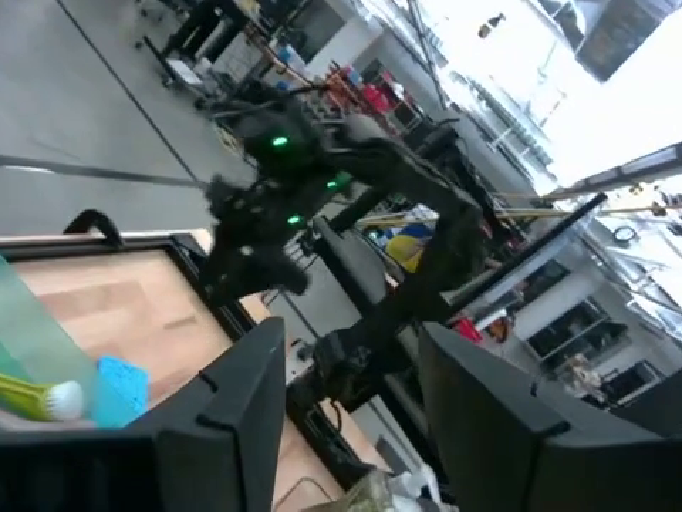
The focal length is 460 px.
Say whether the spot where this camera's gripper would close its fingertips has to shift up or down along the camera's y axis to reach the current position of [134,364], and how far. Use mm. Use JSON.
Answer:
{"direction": "down", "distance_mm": 124}

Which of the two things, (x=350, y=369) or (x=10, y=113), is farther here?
(x=10, y=113)

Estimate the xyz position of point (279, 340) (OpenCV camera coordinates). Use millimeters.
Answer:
(-13, 17, 93)

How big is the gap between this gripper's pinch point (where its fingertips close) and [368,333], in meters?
0.649

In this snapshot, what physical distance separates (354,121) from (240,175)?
367.8 cm

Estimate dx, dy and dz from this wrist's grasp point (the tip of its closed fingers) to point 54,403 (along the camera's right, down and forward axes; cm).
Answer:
(-28.2, 12.2, 31.6)

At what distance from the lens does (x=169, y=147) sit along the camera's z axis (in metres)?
3.261

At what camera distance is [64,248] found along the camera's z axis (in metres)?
0.618

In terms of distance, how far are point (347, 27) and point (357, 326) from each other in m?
4.806

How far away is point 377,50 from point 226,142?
1938 mm

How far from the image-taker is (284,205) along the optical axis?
1.639ft

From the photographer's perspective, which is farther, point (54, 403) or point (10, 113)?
point (10, 113)

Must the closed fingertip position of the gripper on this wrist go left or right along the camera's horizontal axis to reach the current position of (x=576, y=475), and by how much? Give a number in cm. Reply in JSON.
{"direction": "right", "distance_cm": 2.3}

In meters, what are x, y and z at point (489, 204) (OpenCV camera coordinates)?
(0.394, -0.138, 1.252)

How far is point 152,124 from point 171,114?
417mm

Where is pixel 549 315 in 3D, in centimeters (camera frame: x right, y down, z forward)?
(217.4, 62.1, 493.1)

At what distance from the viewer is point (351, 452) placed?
2.675 ft

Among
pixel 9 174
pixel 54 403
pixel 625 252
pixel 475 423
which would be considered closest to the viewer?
pixel 475 423

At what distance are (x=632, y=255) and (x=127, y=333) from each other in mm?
5056

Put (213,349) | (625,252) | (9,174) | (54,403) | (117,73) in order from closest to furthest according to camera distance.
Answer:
(54,403)
(213,349)
(9,174)
(117,73)
(625,252)

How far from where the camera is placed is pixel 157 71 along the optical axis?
4053 millimetres

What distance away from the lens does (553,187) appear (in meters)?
4.678

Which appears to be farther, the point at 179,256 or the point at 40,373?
the point at 179,256

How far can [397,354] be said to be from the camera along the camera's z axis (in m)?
1.072

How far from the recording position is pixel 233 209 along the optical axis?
1.548 feet

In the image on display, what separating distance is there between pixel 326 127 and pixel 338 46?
4.861 metres

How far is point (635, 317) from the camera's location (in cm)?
463.5
